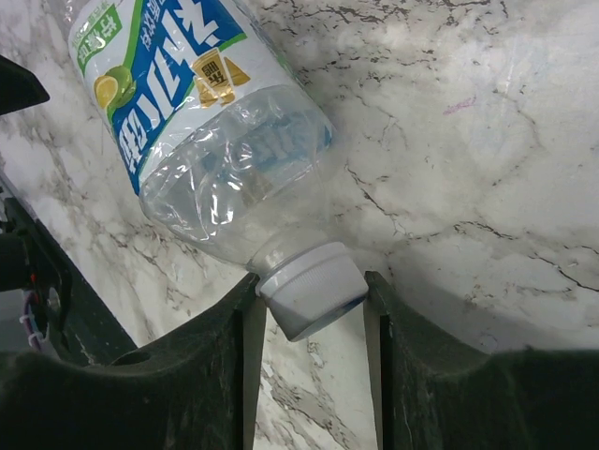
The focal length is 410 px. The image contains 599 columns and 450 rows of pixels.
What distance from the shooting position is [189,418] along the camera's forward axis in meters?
0.063

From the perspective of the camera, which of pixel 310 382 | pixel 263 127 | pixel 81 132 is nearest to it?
pixel 263 127

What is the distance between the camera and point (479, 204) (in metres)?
0.124

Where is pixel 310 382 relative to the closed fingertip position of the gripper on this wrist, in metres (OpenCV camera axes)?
(-0.001, 0.054, 0.039)

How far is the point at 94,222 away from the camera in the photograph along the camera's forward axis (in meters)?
0.350

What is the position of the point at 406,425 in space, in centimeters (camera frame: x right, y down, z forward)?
(1.7, 3.2, 6.2)

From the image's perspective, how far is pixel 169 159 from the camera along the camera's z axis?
4.67 inches

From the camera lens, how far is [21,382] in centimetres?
3.5

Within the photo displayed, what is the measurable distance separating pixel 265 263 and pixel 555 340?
0.089 metres

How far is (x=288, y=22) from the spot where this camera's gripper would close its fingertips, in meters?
0.108

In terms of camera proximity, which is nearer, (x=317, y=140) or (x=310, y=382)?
(x=317, y=140)

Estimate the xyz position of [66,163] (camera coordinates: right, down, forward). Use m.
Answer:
(-0.208, -0.055, 0.382)

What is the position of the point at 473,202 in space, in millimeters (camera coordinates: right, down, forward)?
(56, -7, 125)

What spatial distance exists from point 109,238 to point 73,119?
0.361ft

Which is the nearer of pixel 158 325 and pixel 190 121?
pixel 190 121

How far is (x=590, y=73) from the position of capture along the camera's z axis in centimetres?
10.0

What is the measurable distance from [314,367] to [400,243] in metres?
0.076

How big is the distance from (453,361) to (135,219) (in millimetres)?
270

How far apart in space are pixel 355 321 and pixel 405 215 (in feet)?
0.165

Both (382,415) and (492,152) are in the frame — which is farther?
(492,152)

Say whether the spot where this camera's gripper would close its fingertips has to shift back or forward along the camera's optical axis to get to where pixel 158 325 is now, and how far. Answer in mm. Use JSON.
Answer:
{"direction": "forward", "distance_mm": 140}

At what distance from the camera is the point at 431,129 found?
0.133 m

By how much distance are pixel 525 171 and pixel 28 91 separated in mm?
199

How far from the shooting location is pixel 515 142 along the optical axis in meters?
0.115

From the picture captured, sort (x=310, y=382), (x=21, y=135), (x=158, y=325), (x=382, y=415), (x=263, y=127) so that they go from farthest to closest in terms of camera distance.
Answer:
(x=21, y=135) → (x=158, y=325) → (x=310, y=382) → (x=263, y=127) → (x=382, y=415)

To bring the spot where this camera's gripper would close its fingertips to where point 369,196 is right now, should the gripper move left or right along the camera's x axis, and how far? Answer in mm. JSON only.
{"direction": "right", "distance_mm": 21}

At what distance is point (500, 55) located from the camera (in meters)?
0.115
